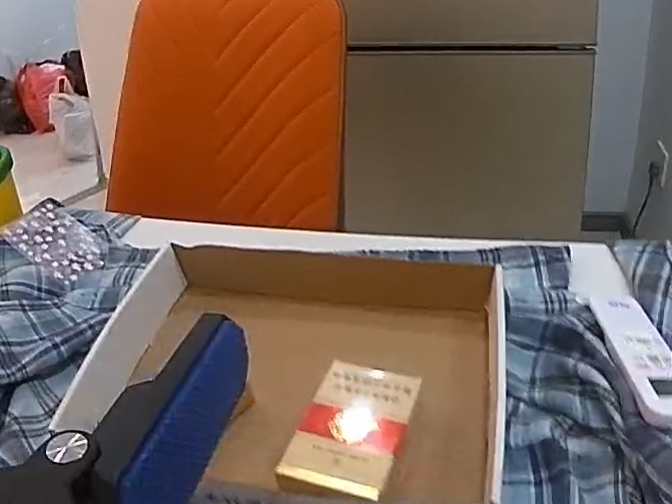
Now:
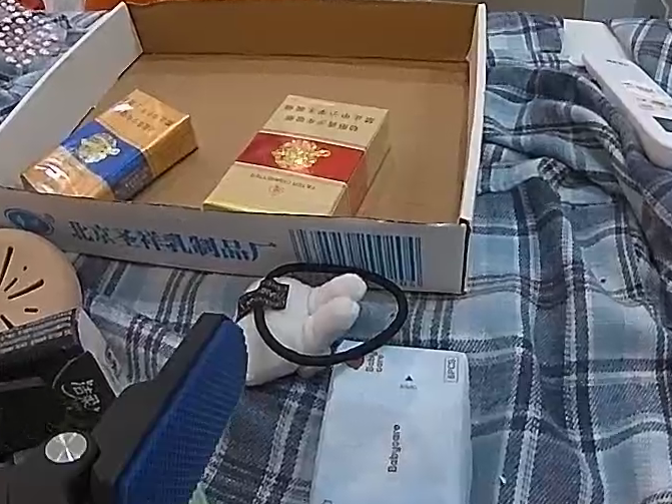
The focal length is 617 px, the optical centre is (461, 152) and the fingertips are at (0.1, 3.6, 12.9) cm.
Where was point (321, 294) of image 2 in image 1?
out of view
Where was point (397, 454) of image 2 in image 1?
out of view
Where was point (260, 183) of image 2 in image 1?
[322, 455]
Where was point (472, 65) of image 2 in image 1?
[491, 332]
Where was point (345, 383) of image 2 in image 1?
out of view
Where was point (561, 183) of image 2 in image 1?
[569, 435]
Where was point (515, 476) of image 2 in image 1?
out of view
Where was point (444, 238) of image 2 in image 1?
out of view
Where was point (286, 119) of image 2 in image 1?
[335, 388]
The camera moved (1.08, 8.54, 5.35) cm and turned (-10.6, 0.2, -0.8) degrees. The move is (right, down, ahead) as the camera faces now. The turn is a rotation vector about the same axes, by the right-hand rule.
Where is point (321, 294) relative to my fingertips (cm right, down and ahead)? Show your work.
Same point in image 1: out of view, so can't triangulate
Depth ~ 20.1 cm
Right of the camera ~ -4.7 cm
Down from the camera ~ 4.8 cm
Offset = (right, down, depth) - fingertips = (-4.7, 4.8, 20.1) - (0.1, 3.6, 12.9) = (-4.8, 1.2, 7.2) cm
Would the fingertips close on that exact spot? no
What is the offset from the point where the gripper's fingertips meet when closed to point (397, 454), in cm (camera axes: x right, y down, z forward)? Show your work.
Same point in image 1: out of view, so can't triangulate
Depth ~ 15.6 cm
Right of the camera ~ -1.8 cm
Down from the camera ~ 8.4 cm
Offset = (right, down, depth) - fingertips = (-1.8, 8.4, 15.6) - (0.1, 3.6, 12.9) = (-1.9, 4.8, 2.7) cm
Would the fingertips close on that exact spot? no
